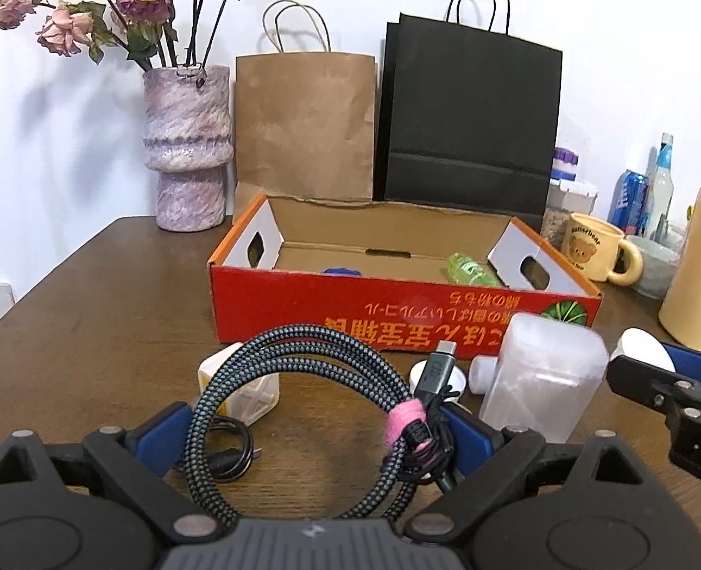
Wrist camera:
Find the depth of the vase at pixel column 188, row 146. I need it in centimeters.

49.1cm

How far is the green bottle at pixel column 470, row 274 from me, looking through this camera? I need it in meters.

0.426m

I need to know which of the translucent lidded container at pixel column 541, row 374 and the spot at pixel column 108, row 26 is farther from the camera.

The spot at pixel column 108, row 26

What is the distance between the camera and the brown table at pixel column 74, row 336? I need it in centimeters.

30.3cm

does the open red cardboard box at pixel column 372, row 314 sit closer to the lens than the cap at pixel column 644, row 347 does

No

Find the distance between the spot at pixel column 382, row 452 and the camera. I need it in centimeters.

23.5cm

